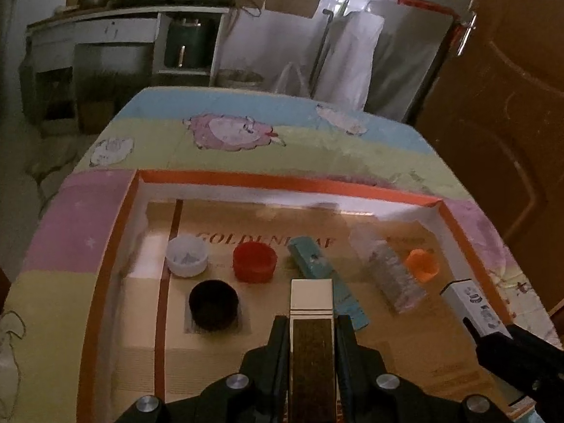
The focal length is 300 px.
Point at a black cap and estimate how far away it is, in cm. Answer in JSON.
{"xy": [214, 304], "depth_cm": 16.8}
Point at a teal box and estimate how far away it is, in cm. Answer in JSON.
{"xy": [317, 263], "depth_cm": 20.9}
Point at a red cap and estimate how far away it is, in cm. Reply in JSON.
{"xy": [255, 261], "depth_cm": 19.7}
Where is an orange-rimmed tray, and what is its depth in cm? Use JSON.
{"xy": [269, 181], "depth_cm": 24.4}
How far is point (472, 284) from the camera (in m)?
0.16
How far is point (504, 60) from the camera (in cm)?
58.3
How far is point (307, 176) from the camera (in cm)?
31.6
